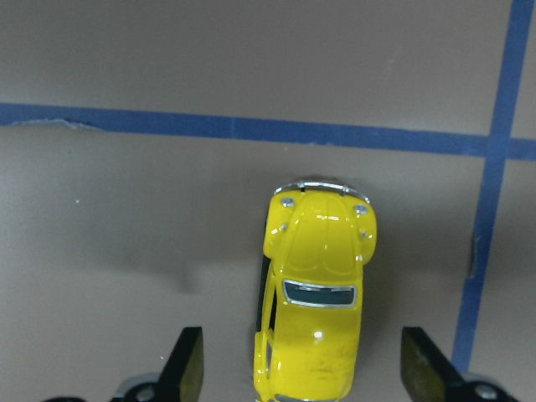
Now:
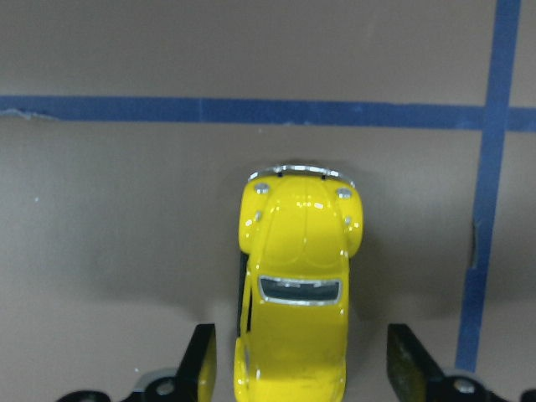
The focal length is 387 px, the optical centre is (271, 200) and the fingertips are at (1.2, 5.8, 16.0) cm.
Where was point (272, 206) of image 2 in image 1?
[297, 218]
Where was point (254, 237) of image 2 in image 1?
[279, 245]
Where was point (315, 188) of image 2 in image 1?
[335, 204]
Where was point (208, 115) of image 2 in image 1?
[240, 133]
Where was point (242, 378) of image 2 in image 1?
[262, 368]
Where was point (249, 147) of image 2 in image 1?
[275, 162]
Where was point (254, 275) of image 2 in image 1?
[278, 278]
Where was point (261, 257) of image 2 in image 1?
[285, 263]
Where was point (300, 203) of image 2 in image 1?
[321, 216]
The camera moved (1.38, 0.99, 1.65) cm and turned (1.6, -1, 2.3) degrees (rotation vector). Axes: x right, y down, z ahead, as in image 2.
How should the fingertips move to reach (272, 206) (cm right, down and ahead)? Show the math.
Same point in image 1: (297, 218)
Lens distortion: small
Corrected for the turn = (297, 218) rotated by (-1.6, 1, -2.3) degrees = (305, 228)
Disparity in x = 305 - 272 = 33 px
Pixels from centre = 305 - 271 = 34 px
Depth = (focal length × move right - pixels from centre × move ahead) / disparity = (387 × 1.38 - 34 × 1.65) / 33 = (534.06 - 56.1) / 33 = 477.96 / 33 = 14.5 cm
Right of the camera = (x - centre x) × depth / focal length = (272 - 271) × 14.5 / 387 = 0.0 cm
Down from the camera = (y - centre y) × depth / focal length = (206 - 200) × 14.5 / 387 = 0.2 cm
Offset = (right, down, depth) - fingertips = (0.0, 0.2, 14.5) - (1.2, 5.8, 16.0) = (-1.2, -5.6, -1.5) cm
If I closed now, would that point be between the fingertips? no
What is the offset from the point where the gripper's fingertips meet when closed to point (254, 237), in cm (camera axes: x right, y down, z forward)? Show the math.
Same point in image 1: (279, 245)
Lens distortion: small
Corrected for the turn = (279, 245) rotated by (-1.6, 1, -2.3) degrees = (288, 256)
Disparity in x = 288 - 254 = 34 px
Pixels from centre = 288 - 271 = 17 px
Depth = (focal length × move right - pixels from centre × move ahead) / disparity = (387 × 1.38 - 17 × 1.65) / 34 = (534.06 - 28.05) / 34 = 506.01 / 34 = 14.9 cm
Right of the camera = (x - centre x) × depth / focal length = (254 - 271) × 14.9 / 387 = -0.7 cm
Down from the camera = (y - centre y) × depth / focal length = (237 - 200) × 14.9 / 387 = 1.4 cm
Offset = (right, down, depth) - fingertips = (-0.7, 1.4, 14.9) - (1.2, 5.8, 16.0) = (-1.9, -4.4, -1.1) cm
If I closed now, would that point be between the fingertips? no
